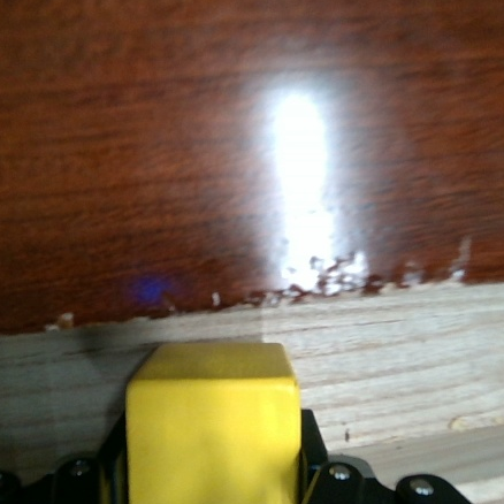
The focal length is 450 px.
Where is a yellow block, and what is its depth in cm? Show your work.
Pixel: (211, 407)
Edge pixels: (127, 444), (299, 444)
Size in the image = 299 - 127 = 172 px
True size ≈ 5.2 cm
Distance = focal length * true size / size in the image = 450 * 5.2 / 172 = 13.6 cm
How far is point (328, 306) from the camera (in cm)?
19.0
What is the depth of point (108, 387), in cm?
17.7
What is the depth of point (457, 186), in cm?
10.4
